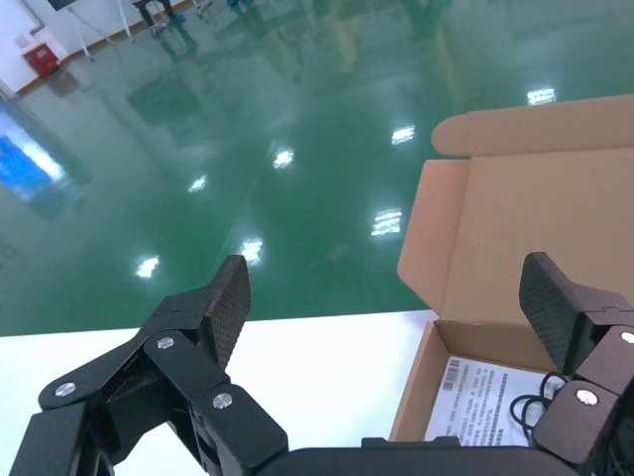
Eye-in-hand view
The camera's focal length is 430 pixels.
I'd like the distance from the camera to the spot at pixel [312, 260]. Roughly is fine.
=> about 187 cm
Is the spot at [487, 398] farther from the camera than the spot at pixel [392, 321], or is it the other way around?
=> the spot at pixel [392, 321]
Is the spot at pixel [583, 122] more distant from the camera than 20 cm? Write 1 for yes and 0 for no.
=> 1
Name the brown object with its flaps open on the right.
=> a cardboard box
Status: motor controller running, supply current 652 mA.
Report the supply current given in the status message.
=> 652 mA
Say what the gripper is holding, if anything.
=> The gripper is open and isn't holding anything.
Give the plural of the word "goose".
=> geese
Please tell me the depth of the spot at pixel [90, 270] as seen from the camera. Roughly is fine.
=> about 260 cm
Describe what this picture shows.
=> An open black gripper is above a white surface with an open cardboard box holding a printed label and a black cable, with a shiny green floor beyond.
